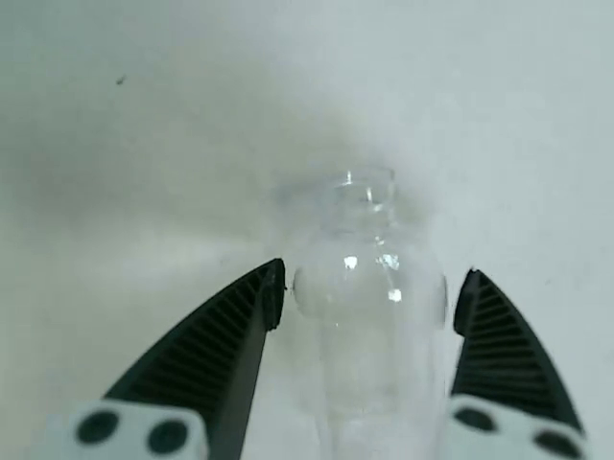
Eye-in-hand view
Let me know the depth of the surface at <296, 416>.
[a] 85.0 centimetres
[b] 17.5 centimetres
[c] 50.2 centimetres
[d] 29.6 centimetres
[b] 17.5 centimetres
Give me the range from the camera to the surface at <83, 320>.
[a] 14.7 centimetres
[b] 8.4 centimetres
[a] 14.7 centimetres
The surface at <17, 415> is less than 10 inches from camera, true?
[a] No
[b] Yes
[b] Yes
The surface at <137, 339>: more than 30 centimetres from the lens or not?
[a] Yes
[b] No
[b] No
